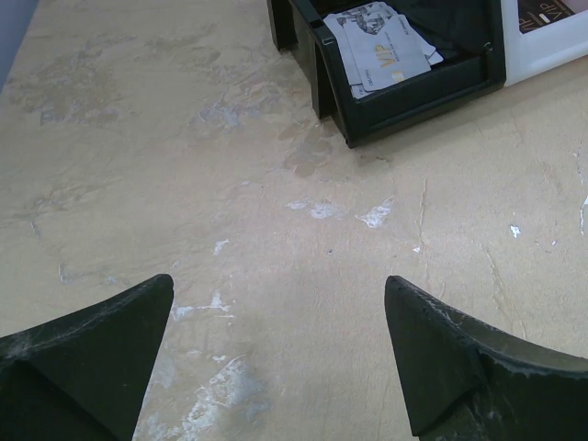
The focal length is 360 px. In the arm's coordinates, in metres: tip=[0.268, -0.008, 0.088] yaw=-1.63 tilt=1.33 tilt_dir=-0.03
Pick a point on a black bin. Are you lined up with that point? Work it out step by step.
Black bin: at (464, 28)
Where the gripper would land if lowered vertically: (299, 325)
Offset right in the image ≈ 0.125 m
Offset up in the image ≈ 0.193 m
Image right, in the arm's axes = (cos(yaw), sin(yaw)) = (cos(-1.63), sin(-1.63)) = (-0.059, -0.998)
Image up, in the arm's axes = (-sin(yaw), cos(yaw)) = (0.998, -0.059)
Move = offset right × image right + offset up × image up = 0.125 × (-0.059, -0.998) + 0.193 × (0.998, -0.059) = (0.185, -0.136) m
New position = tip + move = (0.268, -0.008) + (0.185, -0.136) = (0.453, -0.144) m
Distance to move = √(0.185² + (-0.136)²) = 0.230 m
Lined up (within 0.02 m)? 0.230 ≥ 0.02, so no
